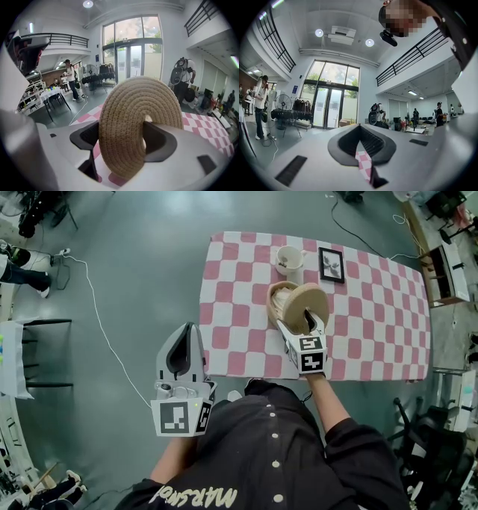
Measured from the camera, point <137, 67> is 2.8 m away.
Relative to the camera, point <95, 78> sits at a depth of 2.2 m.
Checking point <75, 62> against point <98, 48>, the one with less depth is point <98, 48>.
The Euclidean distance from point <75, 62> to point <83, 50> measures 2.9 m.
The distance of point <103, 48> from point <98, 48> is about 0.3 m.
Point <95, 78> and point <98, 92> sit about 0.8 m from each other.
